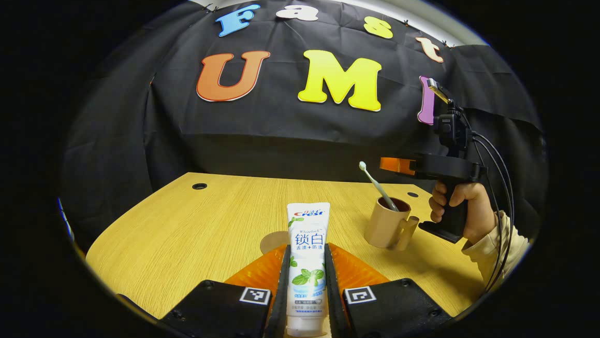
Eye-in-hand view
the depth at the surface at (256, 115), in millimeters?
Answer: 554 mm
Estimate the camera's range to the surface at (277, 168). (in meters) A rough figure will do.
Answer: 0.62 m
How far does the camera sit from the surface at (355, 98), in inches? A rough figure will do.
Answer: 23 in
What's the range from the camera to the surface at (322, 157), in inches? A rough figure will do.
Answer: 25 in
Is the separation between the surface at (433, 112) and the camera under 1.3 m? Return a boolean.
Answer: True
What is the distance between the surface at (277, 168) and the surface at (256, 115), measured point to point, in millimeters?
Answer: 235 mm
